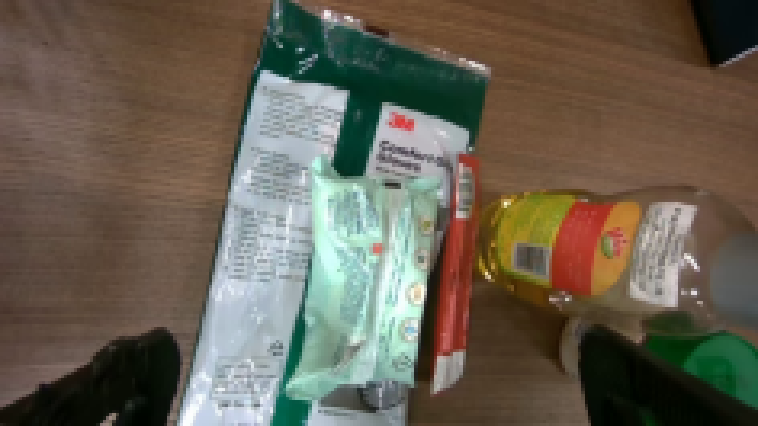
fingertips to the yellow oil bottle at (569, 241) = 11.7 centimetres.
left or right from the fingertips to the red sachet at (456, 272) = Right.
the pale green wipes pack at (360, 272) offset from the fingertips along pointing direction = 8.8 centimetres.
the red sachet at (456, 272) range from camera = 23.2 centimetres.
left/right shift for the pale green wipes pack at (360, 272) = Left 0.9 centimetres.
